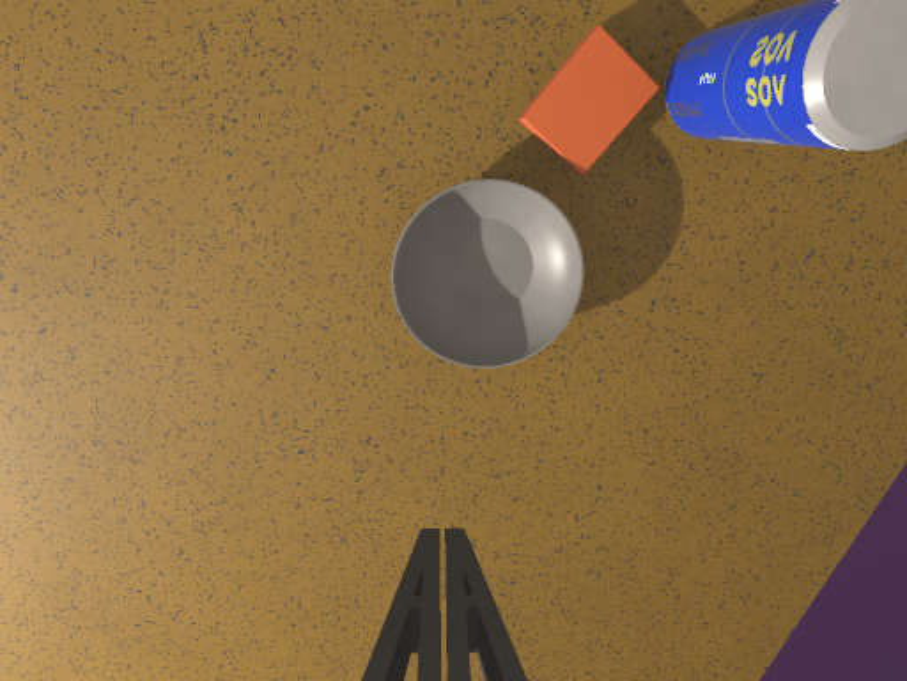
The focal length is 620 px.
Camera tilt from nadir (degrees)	20
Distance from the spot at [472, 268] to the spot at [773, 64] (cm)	18
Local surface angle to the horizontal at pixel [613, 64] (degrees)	0
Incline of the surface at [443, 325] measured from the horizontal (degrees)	35
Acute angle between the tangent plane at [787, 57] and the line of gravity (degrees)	0
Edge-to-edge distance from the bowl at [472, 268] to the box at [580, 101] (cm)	2
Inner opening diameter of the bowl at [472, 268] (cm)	10
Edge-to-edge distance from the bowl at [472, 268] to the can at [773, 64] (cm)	8
